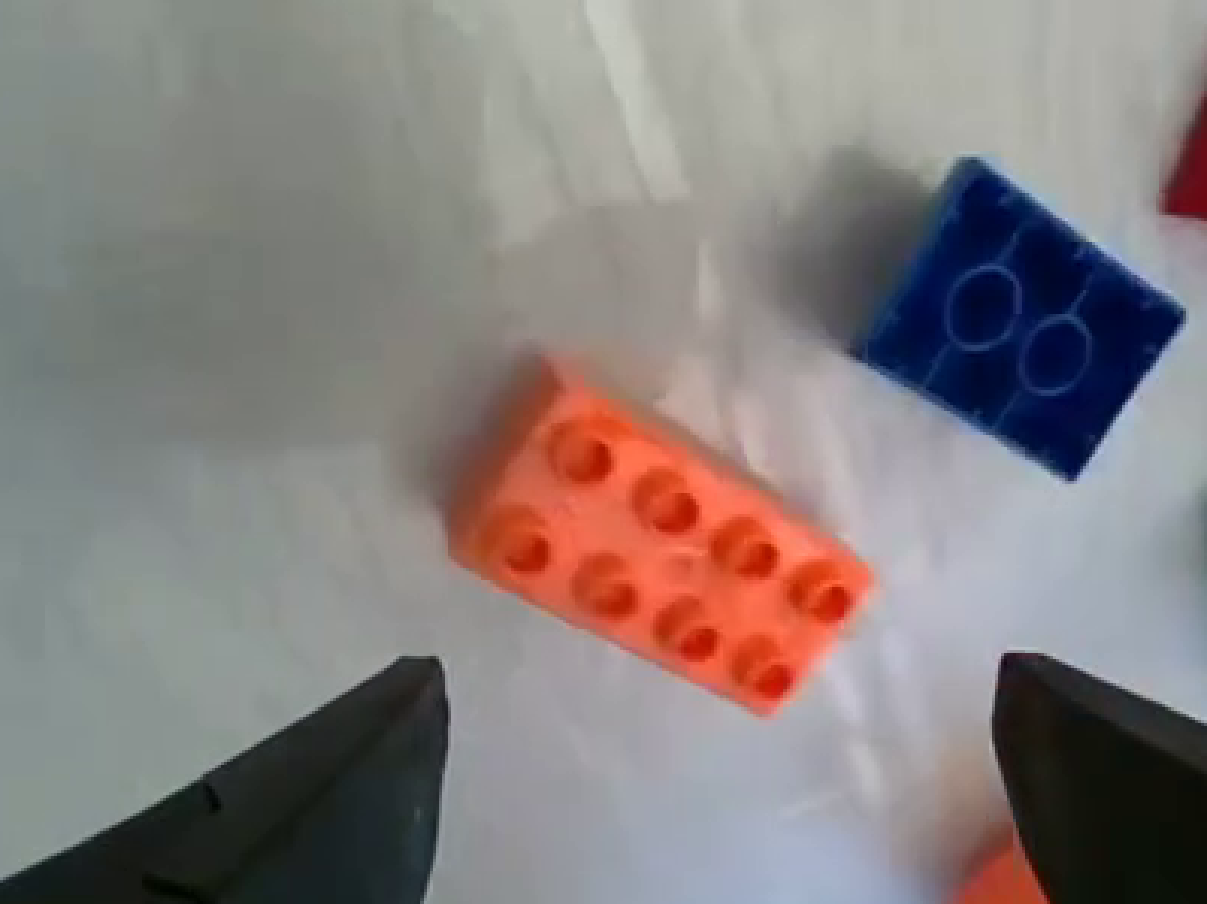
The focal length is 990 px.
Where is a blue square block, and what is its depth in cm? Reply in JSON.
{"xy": [1020, 318], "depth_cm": 15.0}
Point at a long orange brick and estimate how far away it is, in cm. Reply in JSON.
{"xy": [660, 569], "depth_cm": 15.4}
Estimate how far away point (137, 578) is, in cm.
15.3
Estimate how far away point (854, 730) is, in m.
0.199
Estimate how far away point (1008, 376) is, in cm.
15.3
